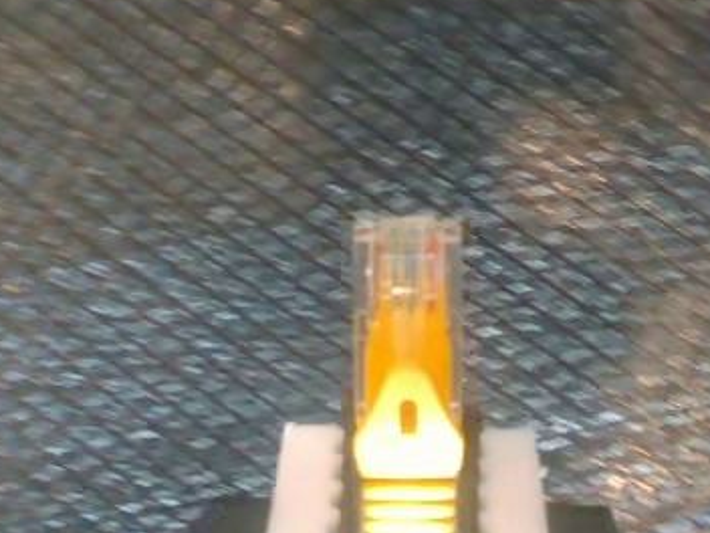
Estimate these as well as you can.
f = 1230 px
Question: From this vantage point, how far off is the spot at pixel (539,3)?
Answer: 37.2 centimetres.

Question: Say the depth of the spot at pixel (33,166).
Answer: 39.6 centimetres.

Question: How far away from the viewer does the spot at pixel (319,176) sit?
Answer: 38.3 centimetres.

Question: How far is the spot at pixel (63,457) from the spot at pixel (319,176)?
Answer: 12.0 centimetres.

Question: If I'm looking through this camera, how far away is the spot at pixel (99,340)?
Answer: 39.6 centimetres.

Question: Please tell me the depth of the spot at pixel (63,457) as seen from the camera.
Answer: 39.8 centimetres.

